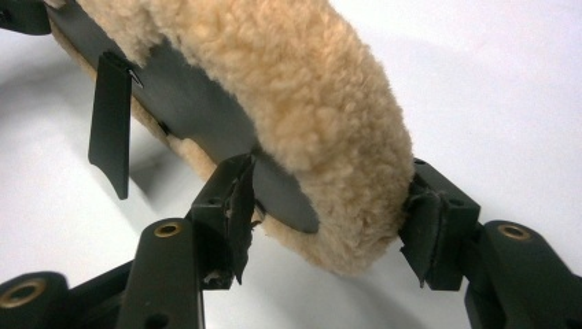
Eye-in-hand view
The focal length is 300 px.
Operator: How far is the point at column 106, row 184 from where the picture was taken?
Robot: about 20.1 centimetres
Operator: Between the point at column 476, row 111 and the point at column 83, row 122, which is further from where the shot was taken?
Robot: the point at column 83, row 122
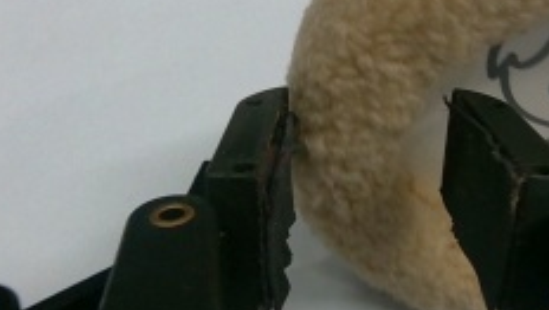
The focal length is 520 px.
Operator: How far is the point at column 93, row 128 from where the picture was taken?
Robot: about 19.4 centimetres
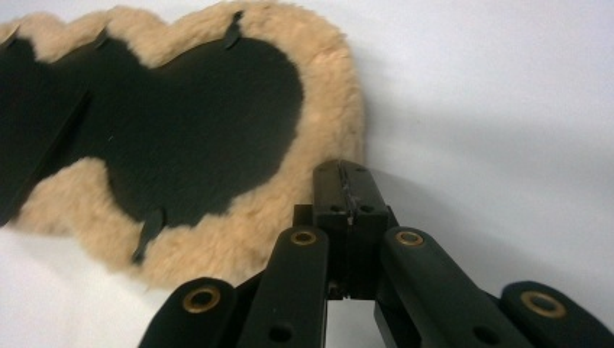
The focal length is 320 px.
Operator: How far is the point at column 123, row 141 from where the picture was taken?
Robot: about 14.4 centimetres
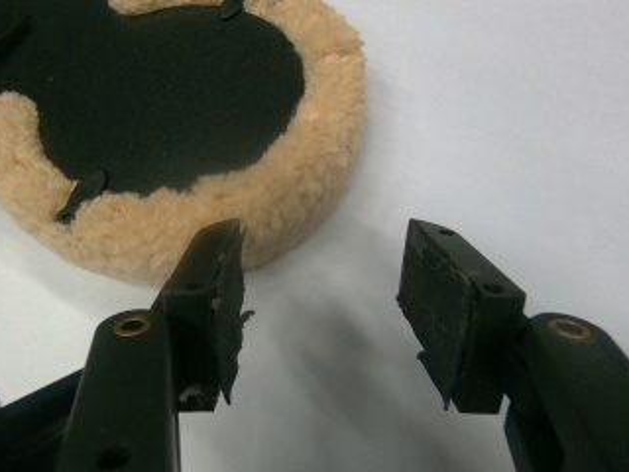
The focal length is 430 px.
Operator: How far is the point at column 364, row 201 from where the picture was taken?
Robot: about 15.0 centimetres
